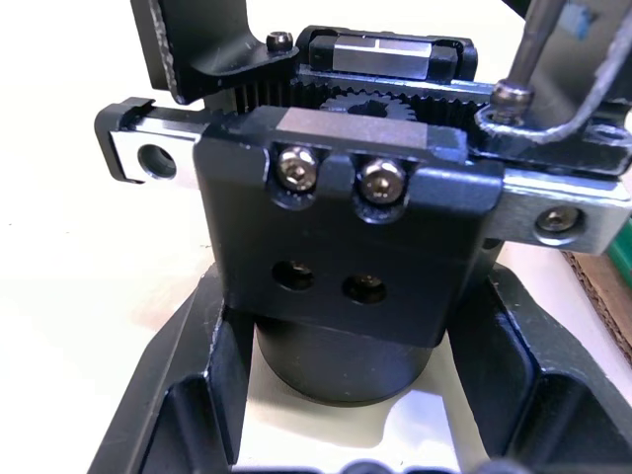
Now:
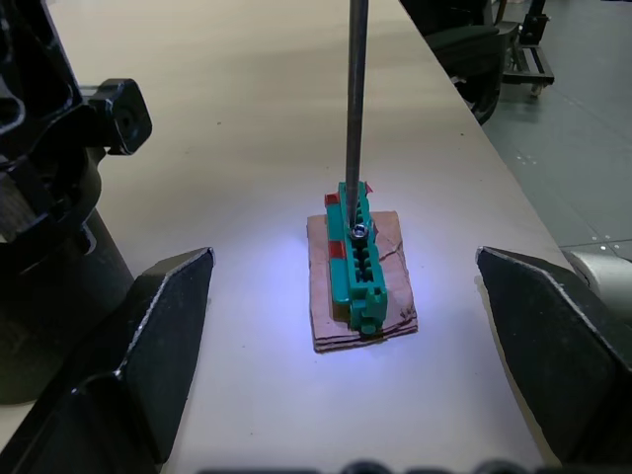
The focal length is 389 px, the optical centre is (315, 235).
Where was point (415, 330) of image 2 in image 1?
out of view
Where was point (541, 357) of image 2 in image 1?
on the gripper
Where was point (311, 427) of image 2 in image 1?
out of view
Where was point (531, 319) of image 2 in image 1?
on the gripper
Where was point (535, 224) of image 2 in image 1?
out of view
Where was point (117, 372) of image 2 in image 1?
on the gripper
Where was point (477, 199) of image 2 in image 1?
out of view
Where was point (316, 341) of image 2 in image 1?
out of view
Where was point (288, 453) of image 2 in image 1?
out of view
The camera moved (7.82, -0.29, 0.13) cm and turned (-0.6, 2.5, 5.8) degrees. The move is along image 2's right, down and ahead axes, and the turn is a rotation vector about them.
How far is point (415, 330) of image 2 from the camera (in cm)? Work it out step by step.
In image 1: out of view, so can't triangulate
Depth by eye ≈ 9.6 cm
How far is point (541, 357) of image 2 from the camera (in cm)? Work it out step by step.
In image 1: it moves with the camera, so can't triangulate
Depth by eye ≈ 7.2 cm
